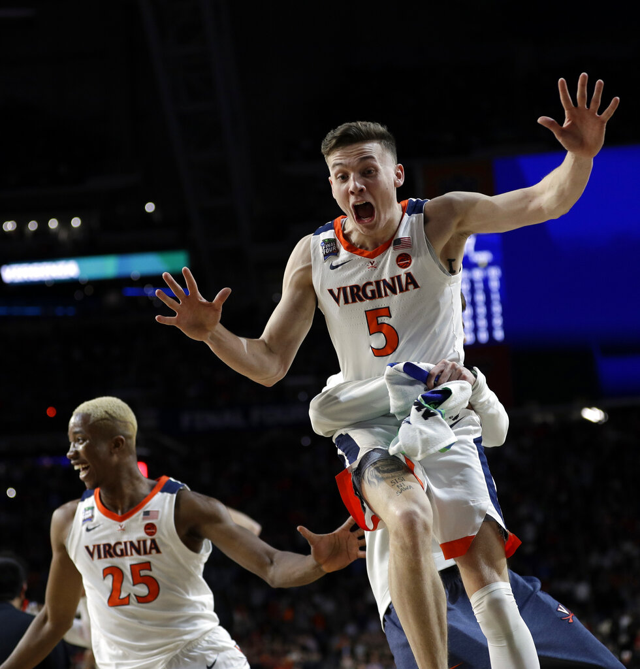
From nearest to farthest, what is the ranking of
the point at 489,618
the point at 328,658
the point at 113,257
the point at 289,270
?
the point at 489,618
the point at 289,270
the point at 328,658
the point at 113,257

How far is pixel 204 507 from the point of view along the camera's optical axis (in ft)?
14.7

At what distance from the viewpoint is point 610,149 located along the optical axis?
15.0m

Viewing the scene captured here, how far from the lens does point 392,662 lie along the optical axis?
1323 centimetres

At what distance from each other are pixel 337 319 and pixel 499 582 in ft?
4.44

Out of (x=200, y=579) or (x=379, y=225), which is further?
(x=200, y=579)

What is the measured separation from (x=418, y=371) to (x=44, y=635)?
270 cm

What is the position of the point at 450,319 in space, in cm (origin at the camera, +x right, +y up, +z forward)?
(60, 7, 382)

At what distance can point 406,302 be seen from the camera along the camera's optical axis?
3.75m

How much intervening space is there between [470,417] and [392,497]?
684 millimetres

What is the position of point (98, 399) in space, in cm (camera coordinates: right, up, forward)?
(-128, -38, 482)

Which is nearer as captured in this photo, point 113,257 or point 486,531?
point 486,531

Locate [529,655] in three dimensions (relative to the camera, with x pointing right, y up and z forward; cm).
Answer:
(83, -127, 330)

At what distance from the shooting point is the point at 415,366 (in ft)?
11.1

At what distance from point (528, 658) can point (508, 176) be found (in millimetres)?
12563

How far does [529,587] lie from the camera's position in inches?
160

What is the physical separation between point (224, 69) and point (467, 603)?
62.8 ft

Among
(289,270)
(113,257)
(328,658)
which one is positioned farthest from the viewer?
(113,257)

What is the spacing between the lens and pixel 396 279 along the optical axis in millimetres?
3766

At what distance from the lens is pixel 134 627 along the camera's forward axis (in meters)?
4.38

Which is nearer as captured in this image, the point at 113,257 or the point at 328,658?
the point at 328,658

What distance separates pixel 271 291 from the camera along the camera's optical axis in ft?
79.4

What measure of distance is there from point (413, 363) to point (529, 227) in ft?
38.5
